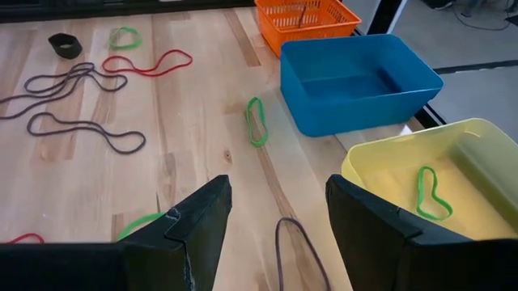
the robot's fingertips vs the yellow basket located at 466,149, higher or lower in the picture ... Lower.
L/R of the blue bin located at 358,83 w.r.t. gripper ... Right.
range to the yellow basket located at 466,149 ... 30.7 cm.
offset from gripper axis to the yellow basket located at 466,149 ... 23.5 cm to the right; 5.9 cm down.
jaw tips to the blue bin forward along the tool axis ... 32.5 cm.
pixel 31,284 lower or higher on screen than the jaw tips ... Lower.
